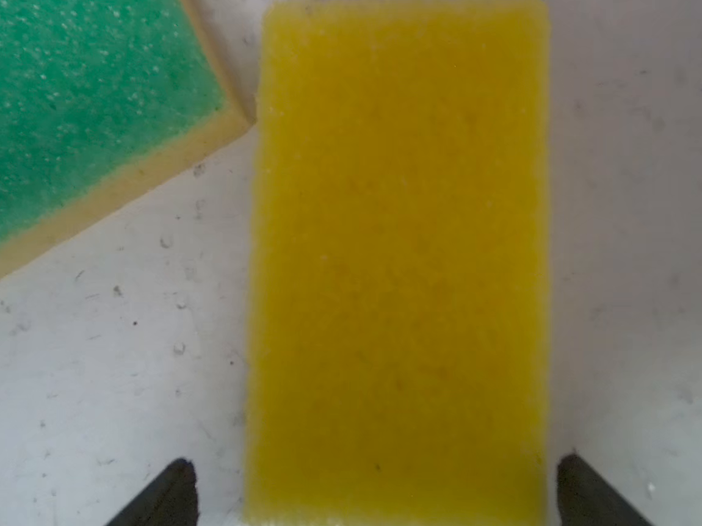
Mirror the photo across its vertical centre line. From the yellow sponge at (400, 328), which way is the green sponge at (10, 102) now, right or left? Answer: right
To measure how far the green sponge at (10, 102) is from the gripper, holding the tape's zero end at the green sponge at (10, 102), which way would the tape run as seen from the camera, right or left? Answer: right
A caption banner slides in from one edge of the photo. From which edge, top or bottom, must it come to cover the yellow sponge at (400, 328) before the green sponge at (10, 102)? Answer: bottom
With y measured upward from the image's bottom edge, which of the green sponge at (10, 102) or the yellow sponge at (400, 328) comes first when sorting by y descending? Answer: the green sponge
